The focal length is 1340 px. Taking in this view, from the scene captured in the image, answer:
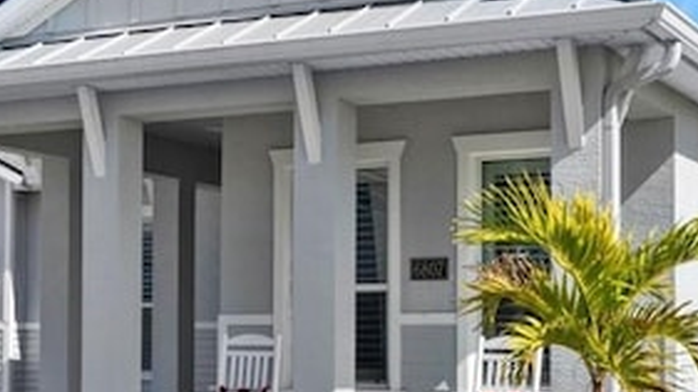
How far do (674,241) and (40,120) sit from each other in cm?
555

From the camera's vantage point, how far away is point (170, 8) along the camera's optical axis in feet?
36.1

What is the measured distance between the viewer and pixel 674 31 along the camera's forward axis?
27.1 ft

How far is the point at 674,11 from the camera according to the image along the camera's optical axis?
818 centimetres

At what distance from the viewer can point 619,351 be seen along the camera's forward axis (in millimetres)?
6793

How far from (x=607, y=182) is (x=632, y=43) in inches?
34.2

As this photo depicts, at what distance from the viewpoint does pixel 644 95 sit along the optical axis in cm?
947

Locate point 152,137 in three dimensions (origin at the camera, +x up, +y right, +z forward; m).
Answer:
(0.55, -1.86, 12.66)

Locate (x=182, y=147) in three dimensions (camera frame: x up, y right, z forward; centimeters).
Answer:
(48, -165, 1327)

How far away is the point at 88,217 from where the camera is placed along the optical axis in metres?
10.3

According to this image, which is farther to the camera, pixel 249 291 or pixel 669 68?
pixel 249 291

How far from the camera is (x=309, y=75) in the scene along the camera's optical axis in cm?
918

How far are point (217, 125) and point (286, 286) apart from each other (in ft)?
5.76

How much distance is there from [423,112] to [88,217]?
282cm

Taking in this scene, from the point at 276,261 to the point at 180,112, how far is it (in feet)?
6.44

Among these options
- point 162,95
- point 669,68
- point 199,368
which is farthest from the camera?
point 199,368

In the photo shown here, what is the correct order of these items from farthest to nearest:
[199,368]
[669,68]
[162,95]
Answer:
[199,368], [162,95], [669,68]

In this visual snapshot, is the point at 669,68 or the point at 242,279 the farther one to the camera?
the point at 242,279

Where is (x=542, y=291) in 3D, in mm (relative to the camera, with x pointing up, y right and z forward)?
(-485, 975, 6851)

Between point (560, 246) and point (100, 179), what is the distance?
4581 millimetres

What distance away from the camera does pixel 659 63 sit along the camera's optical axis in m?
8.32

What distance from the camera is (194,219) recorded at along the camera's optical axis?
44.4 ft
